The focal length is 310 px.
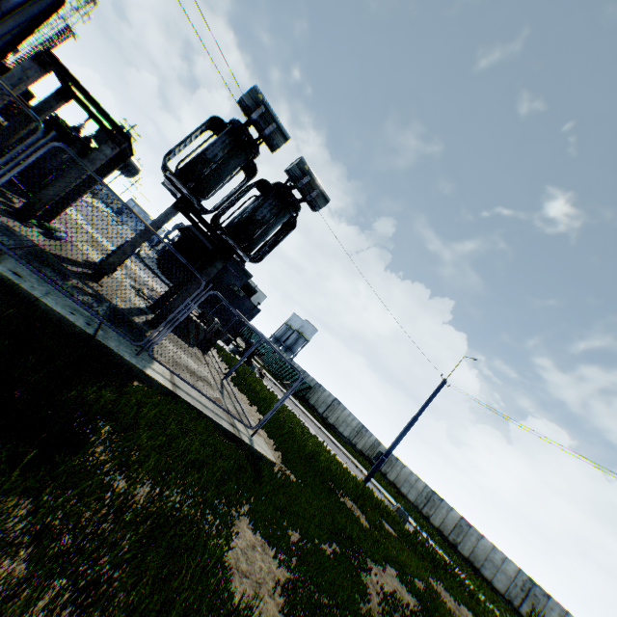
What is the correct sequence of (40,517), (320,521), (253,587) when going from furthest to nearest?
1. (320,521)
2. (253,587)
3. (40,517)

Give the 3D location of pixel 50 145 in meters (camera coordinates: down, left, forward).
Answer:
(-2.83, 4.47, 5.34)

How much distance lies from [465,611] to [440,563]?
183 centimetres

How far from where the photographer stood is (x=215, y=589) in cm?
296

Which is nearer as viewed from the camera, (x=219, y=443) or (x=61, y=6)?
(x=219, y=443)

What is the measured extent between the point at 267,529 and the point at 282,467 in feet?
13.3

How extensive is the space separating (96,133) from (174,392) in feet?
35.1

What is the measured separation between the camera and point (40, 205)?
8227 millimetres

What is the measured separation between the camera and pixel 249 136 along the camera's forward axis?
33.1ft

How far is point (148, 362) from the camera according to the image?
689cm

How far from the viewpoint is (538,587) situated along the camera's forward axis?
2698 cm

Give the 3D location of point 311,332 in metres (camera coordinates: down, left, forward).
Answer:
(5.25, -0.75, 68.56)

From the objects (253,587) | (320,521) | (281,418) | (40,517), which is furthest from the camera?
(281,418)

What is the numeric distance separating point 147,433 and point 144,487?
36.8 inches

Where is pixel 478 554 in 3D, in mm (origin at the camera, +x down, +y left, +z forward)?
(24539, -16952, 30734)

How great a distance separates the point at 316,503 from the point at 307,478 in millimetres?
1245

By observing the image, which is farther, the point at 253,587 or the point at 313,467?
the point at 313,467

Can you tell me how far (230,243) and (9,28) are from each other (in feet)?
111

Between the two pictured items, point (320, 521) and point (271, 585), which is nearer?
point (271, 585)

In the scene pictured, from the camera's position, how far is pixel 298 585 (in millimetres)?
4160

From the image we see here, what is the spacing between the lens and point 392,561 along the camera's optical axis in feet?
25.7

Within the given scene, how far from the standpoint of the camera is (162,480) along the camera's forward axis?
3.82 meters

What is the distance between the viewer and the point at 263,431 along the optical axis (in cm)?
1032
